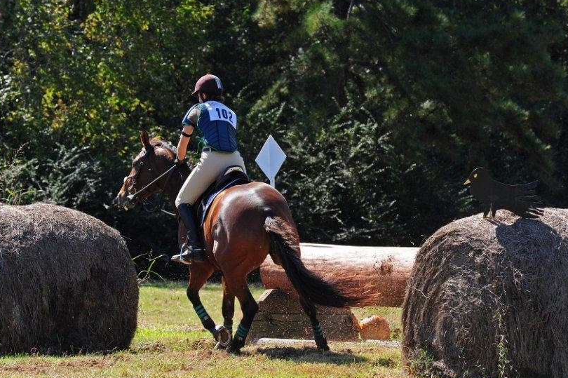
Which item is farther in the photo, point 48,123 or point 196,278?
point 48,123

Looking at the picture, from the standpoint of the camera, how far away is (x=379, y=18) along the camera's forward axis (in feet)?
140

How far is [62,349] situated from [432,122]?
25153 mm

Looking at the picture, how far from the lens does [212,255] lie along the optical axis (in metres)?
19.7

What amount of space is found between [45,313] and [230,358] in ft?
6.70

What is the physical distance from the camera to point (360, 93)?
4721 cm

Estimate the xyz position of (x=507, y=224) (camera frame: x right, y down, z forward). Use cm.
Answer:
(197, 31, 1584)

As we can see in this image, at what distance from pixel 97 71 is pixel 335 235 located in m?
8.28

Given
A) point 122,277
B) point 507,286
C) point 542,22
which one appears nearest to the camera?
point 507,286

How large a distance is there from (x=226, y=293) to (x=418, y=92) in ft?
73.3

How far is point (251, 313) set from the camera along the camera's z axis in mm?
18836

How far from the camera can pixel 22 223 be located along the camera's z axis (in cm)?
1910

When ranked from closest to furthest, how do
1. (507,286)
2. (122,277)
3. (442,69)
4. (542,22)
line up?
(507,286) < (122,277) < (442,69) < (542,22)

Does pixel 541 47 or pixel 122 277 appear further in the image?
pixel 541 47

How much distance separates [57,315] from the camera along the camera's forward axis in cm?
1890

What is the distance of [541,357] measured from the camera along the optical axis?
15.2m

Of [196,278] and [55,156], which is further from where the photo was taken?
[55,156]

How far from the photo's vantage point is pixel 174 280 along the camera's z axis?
43.1 m

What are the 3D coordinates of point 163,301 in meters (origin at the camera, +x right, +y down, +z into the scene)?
(-2.20, 2.05, 32.85)

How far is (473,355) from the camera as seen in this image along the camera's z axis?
15444 millimetres

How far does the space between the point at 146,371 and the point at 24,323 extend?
2480 mm

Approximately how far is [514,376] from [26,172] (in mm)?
29252

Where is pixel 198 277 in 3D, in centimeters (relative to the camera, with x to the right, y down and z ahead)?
(-98, 102, 2071)
